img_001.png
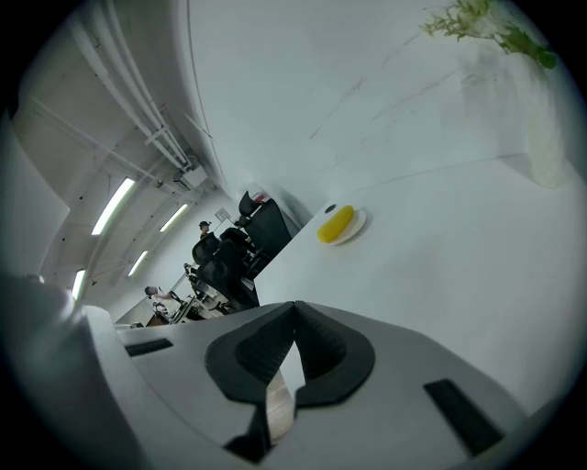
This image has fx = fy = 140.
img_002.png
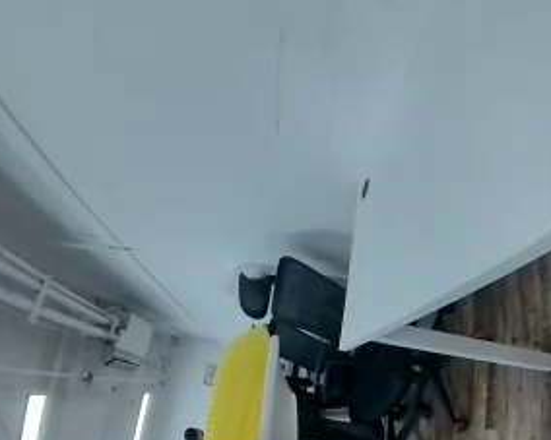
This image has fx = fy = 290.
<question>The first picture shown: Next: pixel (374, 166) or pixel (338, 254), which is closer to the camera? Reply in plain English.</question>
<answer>Pixel (338, 254) is nearer the lens.</answer>
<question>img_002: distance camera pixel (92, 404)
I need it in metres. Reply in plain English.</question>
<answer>I'd say 3.465 meters.</answer>
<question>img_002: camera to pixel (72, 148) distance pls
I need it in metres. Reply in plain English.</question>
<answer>About 1.214 meters.</answer>
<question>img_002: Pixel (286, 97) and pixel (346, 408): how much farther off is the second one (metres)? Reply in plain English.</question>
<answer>Pixel (346, 408) sits 0.426 meters further back.</answer>
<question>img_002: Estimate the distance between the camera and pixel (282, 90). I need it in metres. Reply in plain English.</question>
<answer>I'd estimate 0.859 meters.</answer>
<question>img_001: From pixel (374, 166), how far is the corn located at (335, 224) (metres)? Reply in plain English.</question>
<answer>Somewhere around 0.278 meters.</answer>
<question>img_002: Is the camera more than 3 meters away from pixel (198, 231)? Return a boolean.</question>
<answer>False</answer>
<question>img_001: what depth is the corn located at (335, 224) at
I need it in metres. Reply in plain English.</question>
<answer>Approximately 0.419 meters.</answer>
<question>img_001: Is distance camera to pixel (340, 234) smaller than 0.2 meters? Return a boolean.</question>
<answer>False</answer>
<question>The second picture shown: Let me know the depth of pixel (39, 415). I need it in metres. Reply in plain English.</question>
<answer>Estimated at 1.785 meters.</answer>
